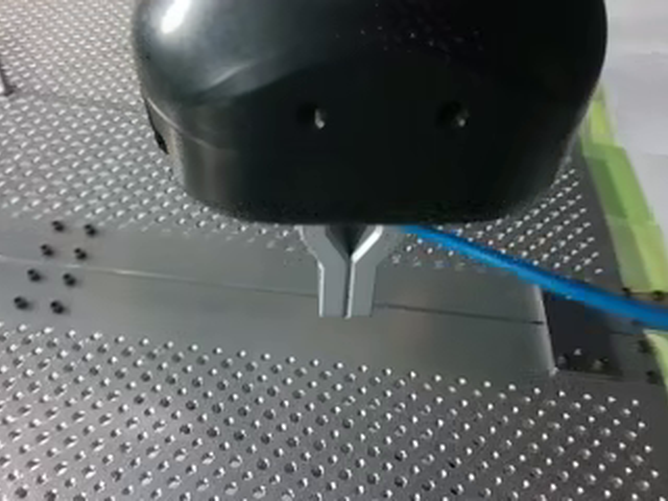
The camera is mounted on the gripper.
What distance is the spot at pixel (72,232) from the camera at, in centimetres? Approx. 57.6 cm
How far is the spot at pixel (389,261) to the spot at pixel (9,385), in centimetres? Approx. 33.8 cm
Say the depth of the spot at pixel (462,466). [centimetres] Approx. 46.8 cm
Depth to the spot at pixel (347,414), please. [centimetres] Approx. 48.5 cm
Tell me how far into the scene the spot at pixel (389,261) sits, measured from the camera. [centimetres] Approx. 59.7 cm
